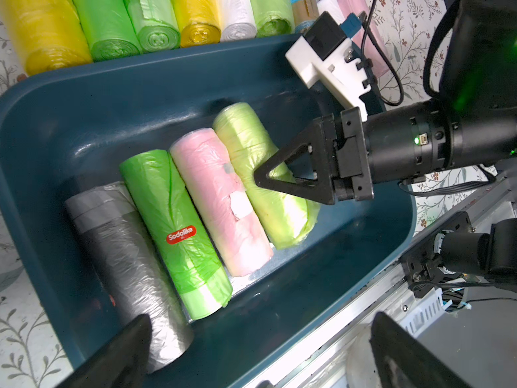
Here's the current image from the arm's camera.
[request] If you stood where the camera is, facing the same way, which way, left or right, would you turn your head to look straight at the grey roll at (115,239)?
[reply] left
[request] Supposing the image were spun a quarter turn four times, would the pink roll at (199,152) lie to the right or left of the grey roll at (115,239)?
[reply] right
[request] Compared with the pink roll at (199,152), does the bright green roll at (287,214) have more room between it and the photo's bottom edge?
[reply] no
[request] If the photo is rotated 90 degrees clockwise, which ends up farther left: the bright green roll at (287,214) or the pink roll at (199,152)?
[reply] the bright green roll
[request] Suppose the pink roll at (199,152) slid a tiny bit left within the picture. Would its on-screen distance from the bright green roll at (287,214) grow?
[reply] yes
